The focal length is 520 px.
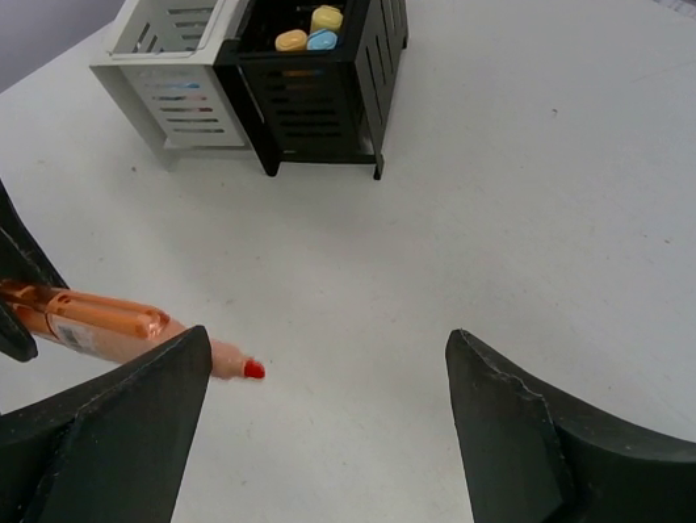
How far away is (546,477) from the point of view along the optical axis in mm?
78

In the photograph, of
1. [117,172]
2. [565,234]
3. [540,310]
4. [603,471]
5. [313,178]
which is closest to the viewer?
[603,471]

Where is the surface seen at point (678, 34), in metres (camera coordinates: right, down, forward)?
(0.306, -0.209, 0.479)

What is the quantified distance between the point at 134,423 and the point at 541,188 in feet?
1.299

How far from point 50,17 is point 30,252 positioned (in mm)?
628

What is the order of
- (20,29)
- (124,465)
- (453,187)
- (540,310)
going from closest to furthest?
(124,465)
(540,310)
(453,187)
(20,29)

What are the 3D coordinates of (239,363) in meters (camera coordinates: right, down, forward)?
(-0.033, 0.031, 0.155)

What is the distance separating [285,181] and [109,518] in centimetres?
41.2

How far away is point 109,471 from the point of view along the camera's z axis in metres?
0.087

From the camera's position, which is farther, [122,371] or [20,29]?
[20,29]

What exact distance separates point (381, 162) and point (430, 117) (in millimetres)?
71

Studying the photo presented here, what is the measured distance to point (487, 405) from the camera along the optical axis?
0.110 m

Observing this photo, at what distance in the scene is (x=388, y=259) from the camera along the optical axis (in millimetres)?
420

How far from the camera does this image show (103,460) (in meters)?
0.085

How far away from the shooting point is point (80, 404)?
8.8cm

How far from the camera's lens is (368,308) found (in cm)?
40.2

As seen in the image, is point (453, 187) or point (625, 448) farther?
point (453, 187)

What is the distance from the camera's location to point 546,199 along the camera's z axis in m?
0.420

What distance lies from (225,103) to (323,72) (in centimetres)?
10.0

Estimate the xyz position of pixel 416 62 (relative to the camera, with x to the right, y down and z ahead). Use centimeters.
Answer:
(7.0, -20.0, 52.6)

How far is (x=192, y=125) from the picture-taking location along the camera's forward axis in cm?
46.4

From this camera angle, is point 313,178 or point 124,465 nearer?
point 124,465

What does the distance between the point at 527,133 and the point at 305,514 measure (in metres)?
0.359
